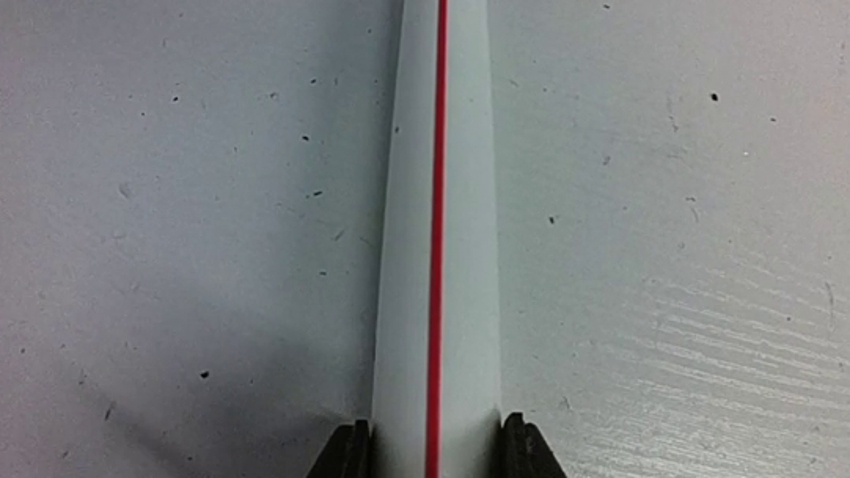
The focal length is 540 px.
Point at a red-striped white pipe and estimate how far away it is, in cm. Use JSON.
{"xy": [439, 307], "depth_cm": 10.5}
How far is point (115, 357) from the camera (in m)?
0.110
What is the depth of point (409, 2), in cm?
16.6
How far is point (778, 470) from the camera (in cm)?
8.9
